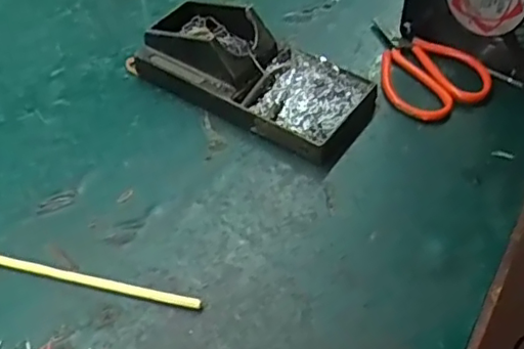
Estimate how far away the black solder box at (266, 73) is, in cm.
41.5
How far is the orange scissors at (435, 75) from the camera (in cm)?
44.4
